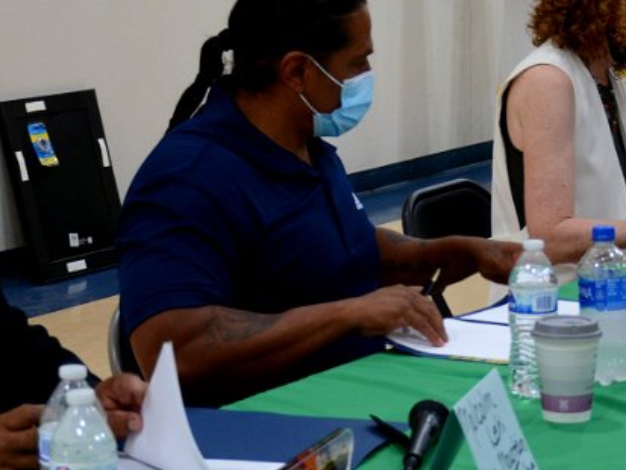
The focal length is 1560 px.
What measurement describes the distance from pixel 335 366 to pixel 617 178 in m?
1.02

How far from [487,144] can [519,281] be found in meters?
5.39

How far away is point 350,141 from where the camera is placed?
21.8 ft

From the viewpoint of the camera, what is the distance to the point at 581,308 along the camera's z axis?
2200mm

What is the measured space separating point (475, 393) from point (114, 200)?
165 inches

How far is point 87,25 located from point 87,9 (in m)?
0.05

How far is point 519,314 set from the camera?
2200 millimetres

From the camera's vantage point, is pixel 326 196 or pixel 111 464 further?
pixel 326 196

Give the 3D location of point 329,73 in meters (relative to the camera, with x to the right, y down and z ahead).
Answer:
(0.03, -0.26, 2.47)

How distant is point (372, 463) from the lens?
1811mm

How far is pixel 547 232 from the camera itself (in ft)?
9.60

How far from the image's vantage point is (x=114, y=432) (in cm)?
178

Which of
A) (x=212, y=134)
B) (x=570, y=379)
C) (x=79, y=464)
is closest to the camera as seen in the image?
(x=79, y=464)

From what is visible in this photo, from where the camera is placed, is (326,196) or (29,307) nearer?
(326,196)

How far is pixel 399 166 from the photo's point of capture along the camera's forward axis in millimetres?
6980

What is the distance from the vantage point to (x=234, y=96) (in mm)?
2527

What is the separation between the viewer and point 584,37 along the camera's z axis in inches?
122

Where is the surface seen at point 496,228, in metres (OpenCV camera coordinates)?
(0.38, -0.01, 3.21)

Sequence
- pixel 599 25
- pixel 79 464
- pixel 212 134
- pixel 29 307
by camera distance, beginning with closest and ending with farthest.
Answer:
pixel 79 464
pixel 212 134
pixel 599 25
pixel 29 307

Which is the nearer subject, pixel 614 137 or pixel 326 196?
pixel 326 196

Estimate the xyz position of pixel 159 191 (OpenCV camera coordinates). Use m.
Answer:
(-0.23, -0.07, 2.37)

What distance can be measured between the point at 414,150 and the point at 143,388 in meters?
5.33

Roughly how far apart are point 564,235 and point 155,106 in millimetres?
3238
